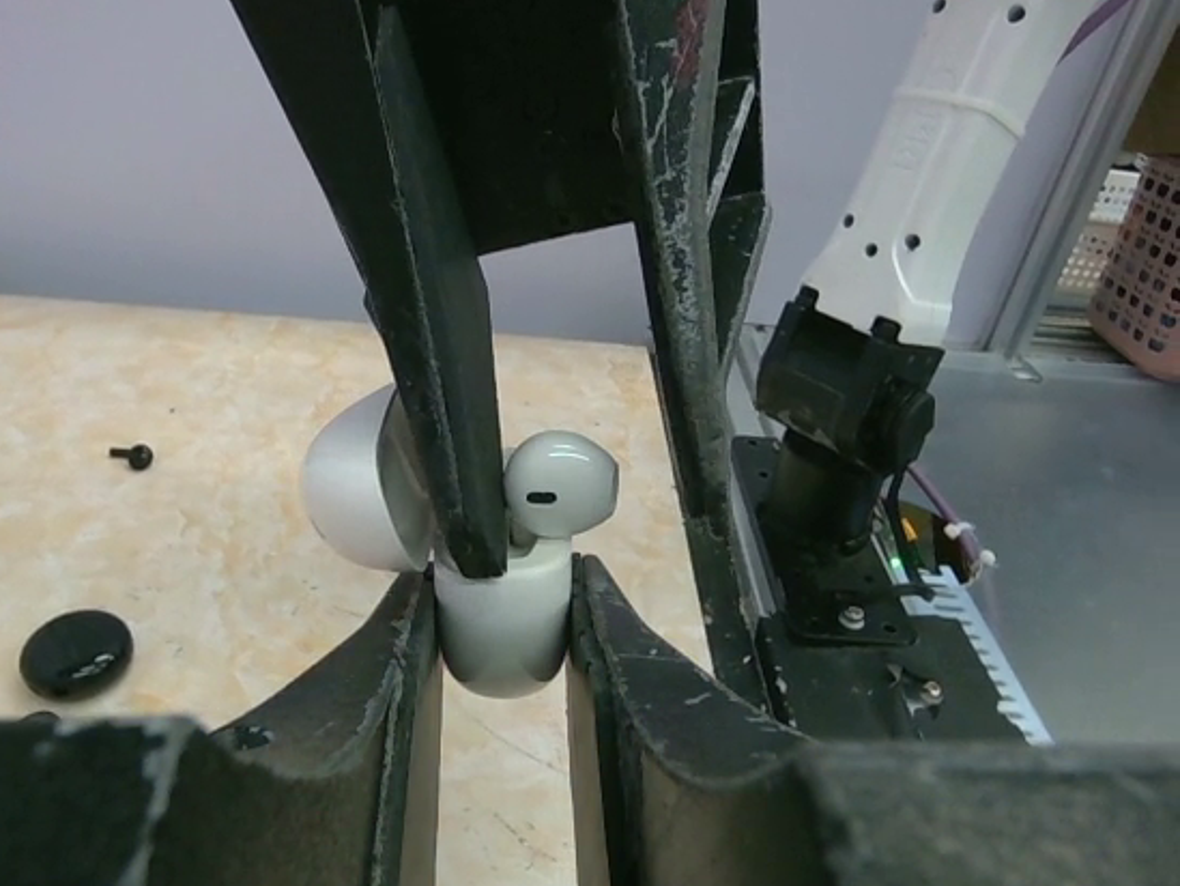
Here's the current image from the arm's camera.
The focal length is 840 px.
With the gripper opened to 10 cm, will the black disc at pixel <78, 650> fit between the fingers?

Yes

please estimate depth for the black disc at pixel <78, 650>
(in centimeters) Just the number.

39.1

